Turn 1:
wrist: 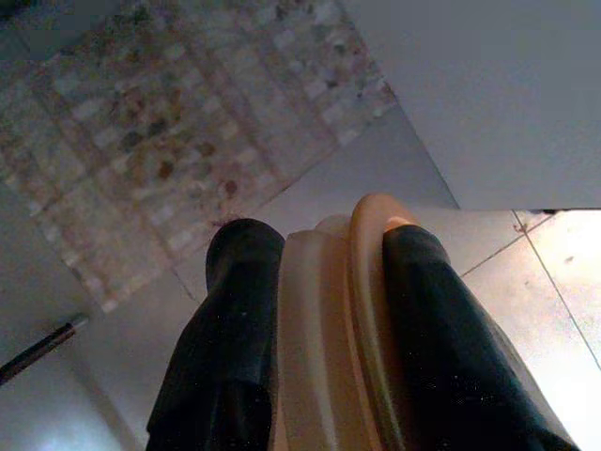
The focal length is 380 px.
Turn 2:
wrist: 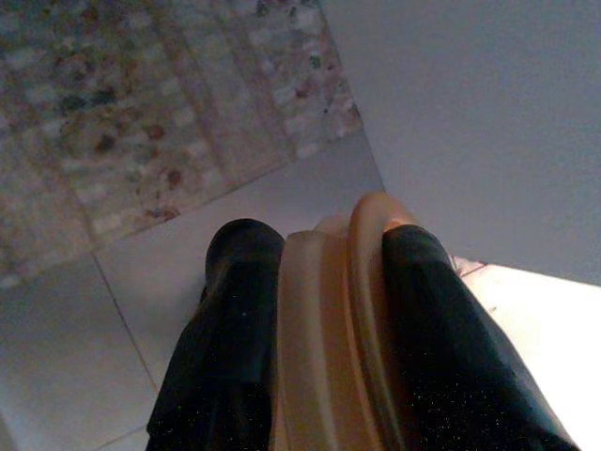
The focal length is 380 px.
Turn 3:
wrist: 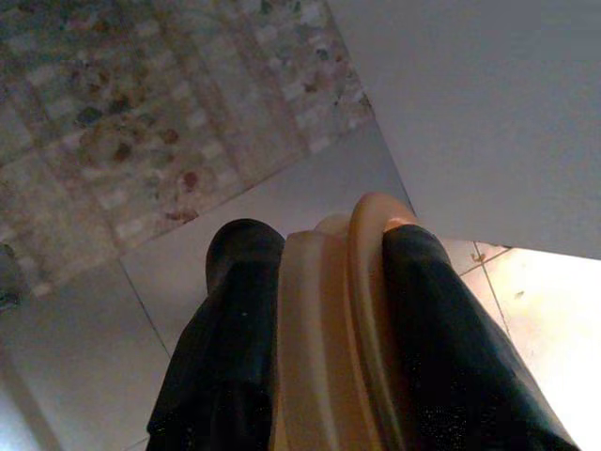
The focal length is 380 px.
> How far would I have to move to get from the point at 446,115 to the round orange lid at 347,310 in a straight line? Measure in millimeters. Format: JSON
{"result_mm": 471}
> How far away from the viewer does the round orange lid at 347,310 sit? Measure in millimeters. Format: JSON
{"result_mm": 68}
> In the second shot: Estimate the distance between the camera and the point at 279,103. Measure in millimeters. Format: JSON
{"result_mm": 656}
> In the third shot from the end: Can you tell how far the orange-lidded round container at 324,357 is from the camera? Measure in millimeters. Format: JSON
{"result_mm": 64}
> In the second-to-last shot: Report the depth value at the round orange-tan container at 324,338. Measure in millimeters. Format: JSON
{"result_mm": 65}
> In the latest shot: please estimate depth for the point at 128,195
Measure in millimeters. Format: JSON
{"result_mm": 623}
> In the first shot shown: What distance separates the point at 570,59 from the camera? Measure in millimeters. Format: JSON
{"result_mm": 345}
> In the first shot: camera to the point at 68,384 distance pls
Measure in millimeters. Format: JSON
{"result_mm": 651}
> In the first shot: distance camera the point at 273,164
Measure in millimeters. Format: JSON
{"result_mm": 678}
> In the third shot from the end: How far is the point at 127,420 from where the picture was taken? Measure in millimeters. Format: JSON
{"result_mm": 667}
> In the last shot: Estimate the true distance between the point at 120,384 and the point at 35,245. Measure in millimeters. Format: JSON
{"result_mm": 267}
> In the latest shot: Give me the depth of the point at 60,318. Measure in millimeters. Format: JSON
{"result_mm": 616}
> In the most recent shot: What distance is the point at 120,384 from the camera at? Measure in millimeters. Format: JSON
{"result_mm": 636}
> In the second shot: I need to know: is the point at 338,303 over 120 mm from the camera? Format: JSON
{"result": false}
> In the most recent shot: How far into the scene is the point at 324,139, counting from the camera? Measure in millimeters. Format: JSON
{"result_mm": 675}
